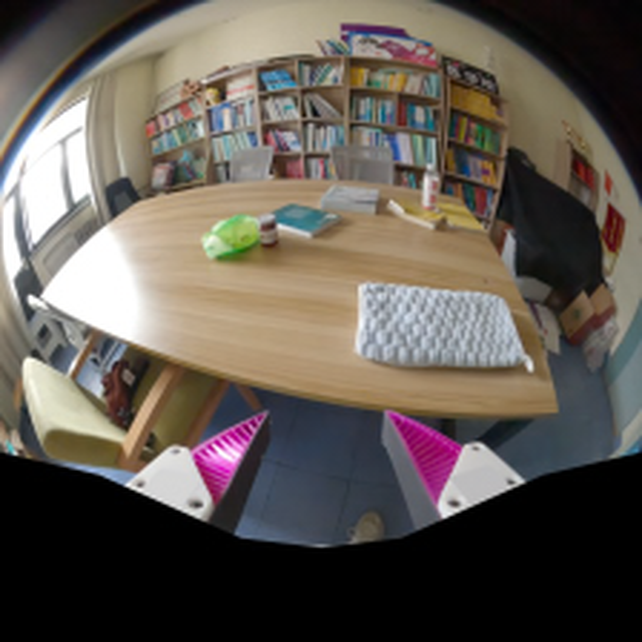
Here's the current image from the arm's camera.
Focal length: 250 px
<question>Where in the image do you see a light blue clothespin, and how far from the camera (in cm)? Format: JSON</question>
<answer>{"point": null, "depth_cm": null}</answer>
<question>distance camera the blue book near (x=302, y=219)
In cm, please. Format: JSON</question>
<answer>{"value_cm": 80.0}</answer>
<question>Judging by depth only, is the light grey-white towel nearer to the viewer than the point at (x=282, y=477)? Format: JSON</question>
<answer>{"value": true}</answer>
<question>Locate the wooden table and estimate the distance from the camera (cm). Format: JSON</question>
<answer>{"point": [259, 288], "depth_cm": 57.5}</answer>
